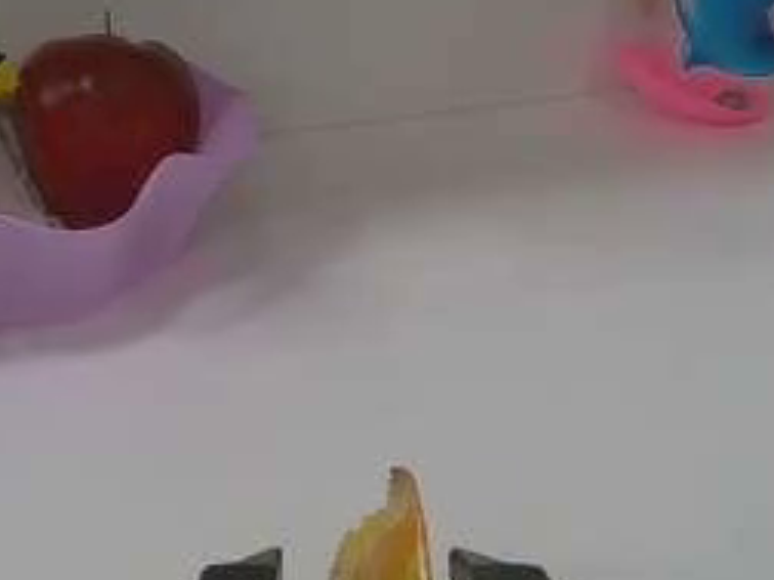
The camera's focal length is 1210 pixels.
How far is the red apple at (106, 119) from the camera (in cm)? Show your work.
Actual span: about 7.4 cm
Edges: (25, 155), (195, 82)
Apparent span = sqrt((195 - 25)^2 + (155 - 82)^2) = 185 px
Depth = focal length * actual span / apparent span = 1210 * 7.4 / 185 = 48.4 cm
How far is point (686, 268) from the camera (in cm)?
45.3
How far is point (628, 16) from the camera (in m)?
0.606
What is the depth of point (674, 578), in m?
0.304
